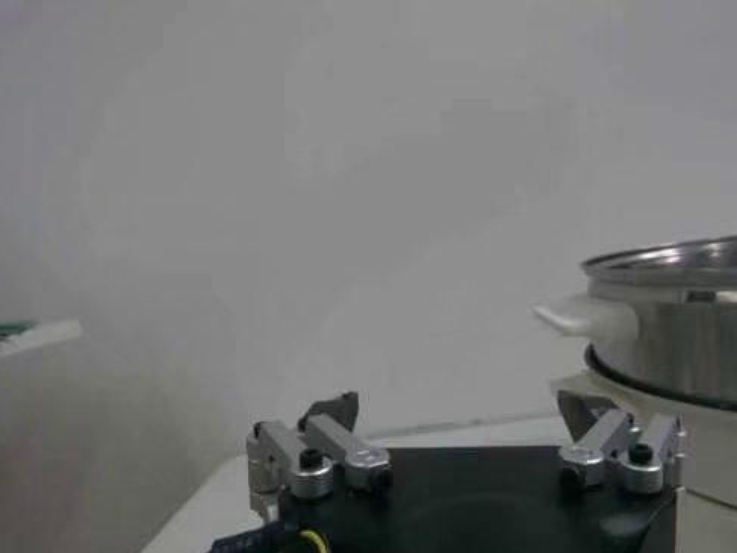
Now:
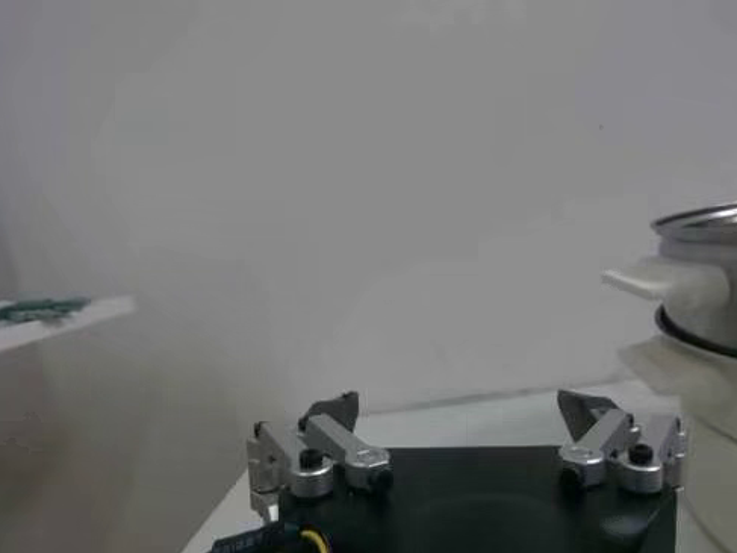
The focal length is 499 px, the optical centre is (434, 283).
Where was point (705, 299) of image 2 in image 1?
[618, 336]
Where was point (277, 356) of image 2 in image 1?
[231, 382]
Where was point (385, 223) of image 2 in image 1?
[343, 251]
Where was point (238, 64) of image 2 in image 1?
[201, 91]
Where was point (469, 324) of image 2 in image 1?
[425, 353]
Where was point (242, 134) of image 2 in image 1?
[203, 159]
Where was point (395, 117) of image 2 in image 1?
[355, 148]
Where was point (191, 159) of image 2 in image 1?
[150, 182]
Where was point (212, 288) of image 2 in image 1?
[166, 311]
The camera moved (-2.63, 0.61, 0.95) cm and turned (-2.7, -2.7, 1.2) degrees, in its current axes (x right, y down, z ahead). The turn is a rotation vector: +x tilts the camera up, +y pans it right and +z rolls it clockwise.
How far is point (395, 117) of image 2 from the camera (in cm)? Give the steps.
Same point in image 1: (355, 148)
Lens distortion: small
Corrected for the turn = (355, 148) rotated by (2.7, 2.7, -1.2) degrees = (375, 125)
Parallax in x = 375 - 395 = -20 px
Pixels from centre = 375 - 434 = -59 px
Depth = (focal length · move right - pixels from centre · move ahead) / parallax = (499 · (-2.63) - (-59) · 0.95) / (-20) = (-1312.37 - (-56.05)) / (-20) = -1256.32 / (-20) = 62.8 cm
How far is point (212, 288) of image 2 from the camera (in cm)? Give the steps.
Same point in image 1: (166, 311)
Lens distortion: small
Corrected for the turn = (166, 311) rotated by (2.7, 2.7, -1.2) degrees = (196, 292)
Parallax in x = 196 - 212 = -16 px
Pixels from centre = 196 - 434 = -238 px
Depth = (focal length · move right - pixels from centre · move ahead) / parallax = (499 · (-2.63) - (-238) · 0.95) / (-16) = (-1312.37 - (-226.1)) / (-16) = -1086.27 / (-16) = 67.9 cm
